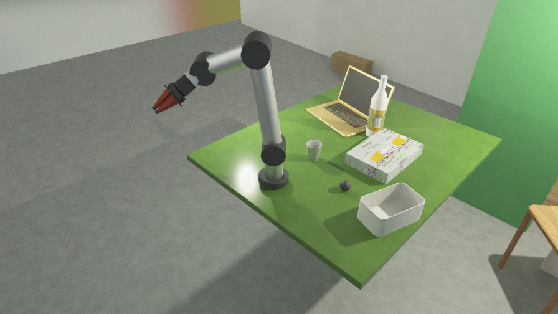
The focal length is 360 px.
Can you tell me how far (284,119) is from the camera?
189.8 cm

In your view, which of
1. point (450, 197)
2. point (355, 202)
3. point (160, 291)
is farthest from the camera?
point (450, 197)

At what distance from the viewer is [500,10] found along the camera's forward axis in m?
1.934

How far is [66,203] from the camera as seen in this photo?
2.482 m

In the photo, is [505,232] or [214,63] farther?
[505,232]

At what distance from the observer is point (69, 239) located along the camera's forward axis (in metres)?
2.221

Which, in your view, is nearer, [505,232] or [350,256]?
[350,256]

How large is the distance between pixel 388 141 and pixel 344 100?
47.8cm

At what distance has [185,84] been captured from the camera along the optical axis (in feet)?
4.227

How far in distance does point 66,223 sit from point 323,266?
1.642m

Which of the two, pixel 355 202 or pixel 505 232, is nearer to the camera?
pixel 355 202

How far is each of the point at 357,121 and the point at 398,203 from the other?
23.82 inches

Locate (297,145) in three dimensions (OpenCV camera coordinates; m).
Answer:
(0.086, -0.054, 1.702)

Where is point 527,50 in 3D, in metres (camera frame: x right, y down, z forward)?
(1.307, -0.562, 1.920)

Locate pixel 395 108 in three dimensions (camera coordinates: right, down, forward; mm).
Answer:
(646, -267, 2018)

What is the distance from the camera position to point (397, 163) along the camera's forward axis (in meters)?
1.501

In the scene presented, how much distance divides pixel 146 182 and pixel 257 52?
1860mm

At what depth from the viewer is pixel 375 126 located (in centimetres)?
172.5

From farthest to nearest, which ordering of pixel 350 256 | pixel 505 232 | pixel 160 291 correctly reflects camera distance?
pixel 505 232
pixel 160 291
pixel 350 256

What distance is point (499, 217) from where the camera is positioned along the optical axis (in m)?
2.401

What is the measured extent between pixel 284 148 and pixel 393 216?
453 millimetres

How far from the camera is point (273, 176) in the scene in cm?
142.9

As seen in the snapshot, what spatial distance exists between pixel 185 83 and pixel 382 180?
0.850 m
